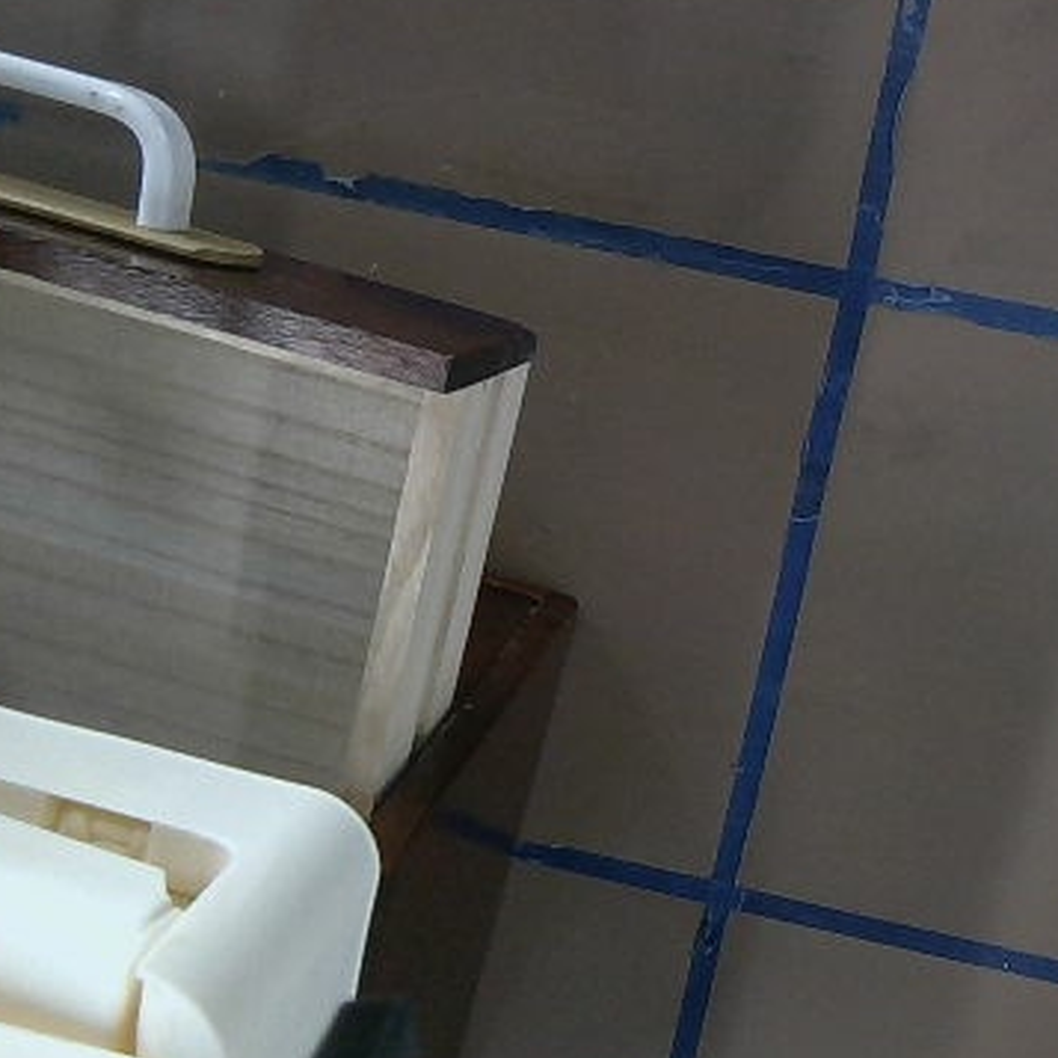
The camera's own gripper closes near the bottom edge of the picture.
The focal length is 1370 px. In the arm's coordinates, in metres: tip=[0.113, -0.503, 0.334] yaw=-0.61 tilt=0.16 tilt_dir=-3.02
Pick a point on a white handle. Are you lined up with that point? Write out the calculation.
White handle: pixel (167, 185)
Spot straight below the gripper: (869, 500)
Gap right in the picture: about -0.165 m
Gap up in the picture: about 0.107 m
Picture right, in the arm's axes = (cos(yaw), sin(yaw)) = (cos(-0.61), sin(-0.61)) = (0.820, -0.573)
Picture up, in the arm's axes = (-sin(yaw), cos(yaw)) = (0.573, 0.820)
Move = gap right * picture right + gap up * picture up = -0.165 * (0.820, -0.573) + 0.107 * (0.573, 0.820) = (-0.074, 0.182) m
Target = tip + move = (0.113, -0.503) + (-0.074, 0.182) = (0.039, -0.321) m
Length of the move = sqrt((-0.074)^2 + 0.182^2) = 0.196 m
Lined up (within 0.02 m)? 0.196 >= 0.02, so no
